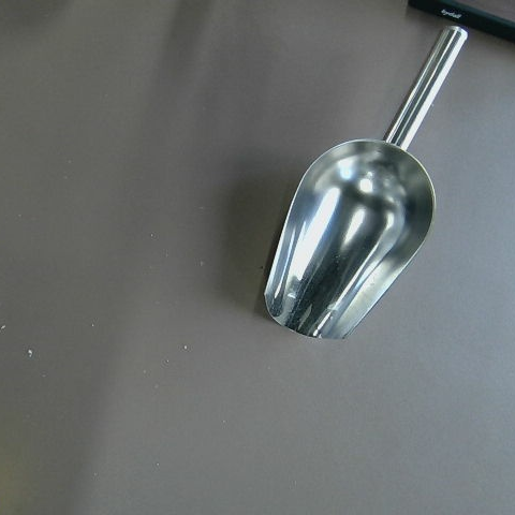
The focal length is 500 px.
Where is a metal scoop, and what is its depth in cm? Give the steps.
Location: (359, 217)
Opposite edges: (301, 332), (454, 27)
Span in pixels = sqrt((454 - 301)^2 + (332 - 27)^2) = 341 px
True span ≈ 23.5 cm
Depth = focal length * true span / span in pixels = 500 * 23.5 / 341 = 34.5 cm
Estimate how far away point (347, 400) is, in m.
0.37
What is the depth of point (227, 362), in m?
0.37
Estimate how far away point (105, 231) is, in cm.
37.2
